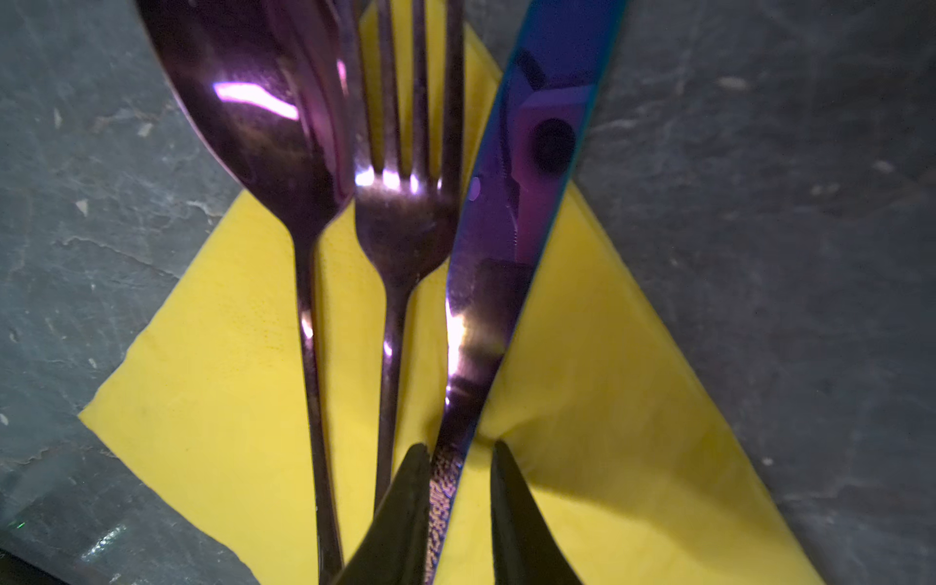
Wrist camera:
Operator: Rotating the image by a half turn, which half holds the yellow paper napkin @ [651, 494], left or right?
Robot: Left
Operator: Suppose a fan blew on the yellow paper napkin @ [651, 494] from the side that faces away from the centre of the picture. Which way would it get pushed, left or right?
Robot: Left
